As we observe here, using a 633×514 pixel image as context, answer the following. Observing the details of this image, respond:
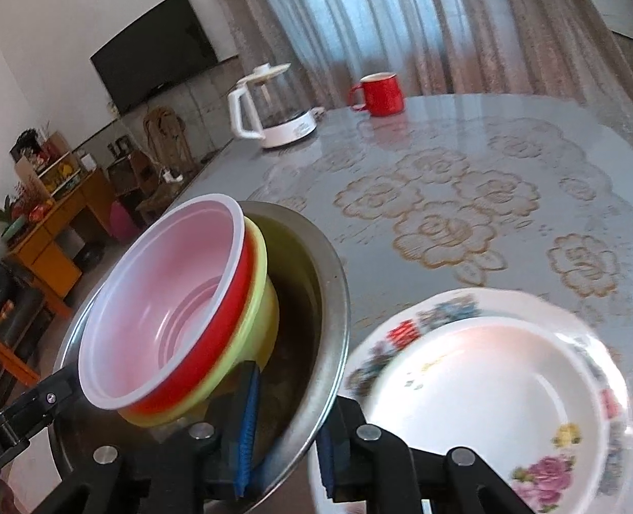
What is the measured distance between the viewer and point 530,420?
0.485 feet

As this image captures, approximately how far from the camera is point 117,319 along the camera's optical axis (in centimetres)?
14.4

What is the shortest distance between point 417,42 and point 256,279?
183.7 centimetres

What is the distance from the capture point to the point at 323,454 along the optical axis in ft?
0.232

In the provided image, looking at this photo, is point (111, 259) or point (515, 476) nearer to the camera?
point (515, 476)

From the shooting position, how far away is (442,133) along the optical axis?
49.8 cm

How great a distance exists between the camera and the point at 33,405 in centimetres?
8.6

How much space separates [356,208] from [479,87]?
1632 millimetres

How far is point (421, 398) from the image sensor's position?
17.4cm

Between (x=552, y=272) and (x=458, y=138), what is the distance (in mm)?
316

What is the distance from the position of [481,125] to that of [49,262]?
2.918m

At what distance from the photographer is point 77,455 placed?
0.316 feet

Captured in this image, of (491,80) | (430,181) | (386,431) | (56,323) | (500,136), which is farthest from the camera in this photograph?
(56,323)

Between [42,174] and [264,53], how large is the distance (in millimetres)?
2347

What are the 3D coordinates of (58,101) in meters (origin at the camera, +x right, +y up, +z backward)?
(-2.340, 1.573, -1.944)

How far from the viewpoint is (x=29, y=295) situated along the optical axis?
1692 millimetres

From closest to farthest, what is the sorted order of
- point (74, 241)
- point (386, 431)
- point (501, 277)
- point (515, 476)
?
point (386, 431)
point (515, 476)
point (501, 277)
point (74, 241)

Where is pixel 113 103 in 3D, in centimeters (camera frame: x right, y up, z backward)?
(-156.7, 130.0, -193.2)

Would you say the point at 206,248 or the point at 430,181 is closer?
the point at 206,248

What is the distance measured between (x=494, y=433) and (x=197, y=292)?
0.659 feet

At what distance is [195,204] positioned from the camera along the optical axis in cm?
14.6

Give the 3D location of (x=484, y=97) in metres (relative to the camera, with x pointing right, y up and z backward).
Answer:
(0.412, 0.390, -0.611)

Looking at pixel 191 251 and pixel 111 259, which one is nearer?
pixel 191 251
